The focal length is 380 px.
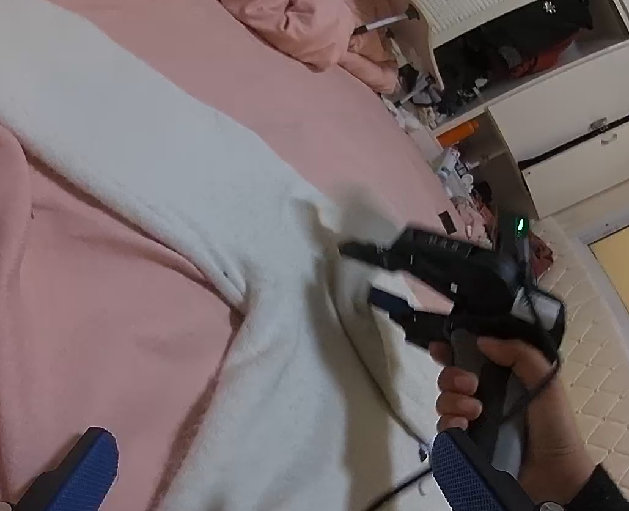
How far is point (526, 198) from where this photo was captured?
1.824 meters

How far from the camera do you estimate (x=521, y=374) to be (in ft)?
0.642

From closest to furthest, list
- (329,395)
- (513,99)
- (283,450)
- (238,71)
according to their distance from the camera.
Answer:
(283,450), (329,395), (238,71), (513,99)

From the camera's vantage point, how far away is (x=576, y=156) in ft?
4.847

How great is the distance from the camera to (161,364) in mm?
153

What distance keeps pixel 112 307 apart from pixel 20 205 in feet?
0.203

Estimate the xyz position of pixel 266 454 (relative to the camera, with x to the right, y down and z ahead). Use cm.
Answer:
(-2.3, 10.0, 17.0)

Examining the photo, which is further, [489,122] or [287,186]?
[489,122]

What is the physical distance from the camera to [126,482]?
110 millimetres

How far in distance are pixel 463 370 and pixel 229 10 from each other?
605 mm

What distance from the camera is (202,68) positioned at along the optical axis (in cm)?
34.1

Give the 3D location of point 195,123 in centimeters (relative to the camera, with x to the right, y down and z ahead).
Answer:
(-9.0, -10.8, 27.7)

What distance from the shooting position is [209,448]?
0.454 ft

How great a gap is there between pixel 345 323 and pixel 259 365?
0.391 feet

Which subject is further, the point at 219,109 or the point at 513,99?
the point at 513,99

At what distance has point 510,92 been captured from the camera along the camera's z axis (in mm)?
1448

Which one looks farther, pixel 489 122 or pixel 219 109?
pixel 489 122

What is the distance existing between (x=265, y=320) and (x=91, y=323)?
105 millimetres

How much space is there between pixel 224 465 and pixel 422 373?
306 millimetres

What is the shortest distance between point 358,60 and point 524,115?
0.927 meters

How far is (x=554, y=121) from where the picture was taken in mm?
1459

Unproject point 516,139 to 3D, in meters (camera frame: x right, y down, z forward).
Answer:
(0.967, -0.589, 1.564)

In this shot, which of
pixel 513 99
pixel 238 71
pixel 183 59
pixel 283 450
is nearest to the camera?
pixel 283 450
